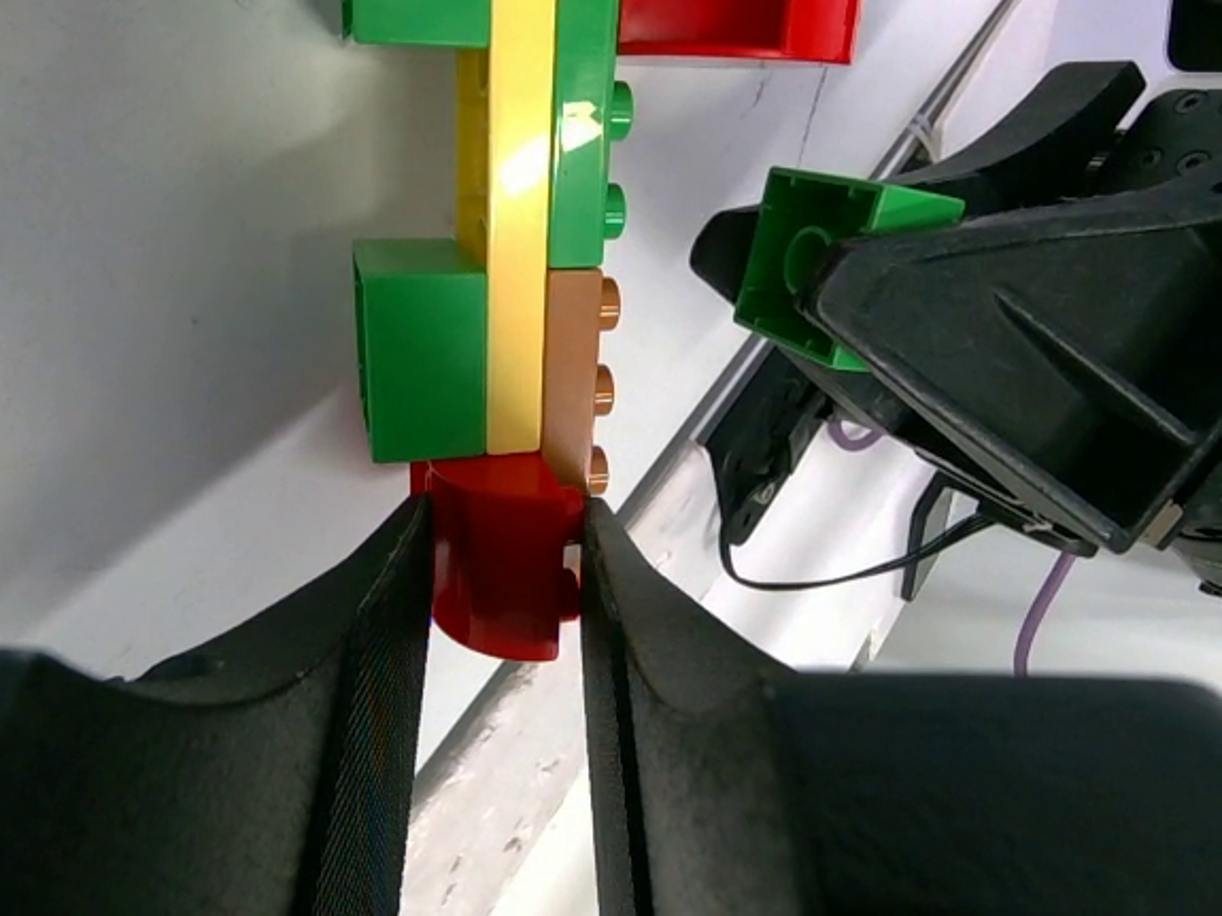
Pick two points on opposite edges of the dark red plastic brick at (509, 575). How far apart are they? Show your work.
Real size: about 3.5 cm
Opposite edges: (496, 456), (519, 659)
Size in the image = sqrt((519 - 496)^2 + (659 - 456)^2) = 204 px
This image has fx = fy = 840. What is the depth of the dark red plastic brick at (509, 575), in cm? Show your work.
Distance from the camera = focal length * real size / size in the image = 840 * 3.5 / 204 = 14.4 cm
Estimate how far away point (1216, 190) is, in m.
0.14
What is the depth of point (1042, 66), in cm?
51.3
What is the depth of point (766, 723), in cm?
3.7
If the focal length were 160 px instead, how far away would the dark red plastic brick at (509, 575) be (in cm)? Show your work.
Distance from the camera = focal length * real size / size in the image = 160 * 3.5 / 204 = 2.7 cm
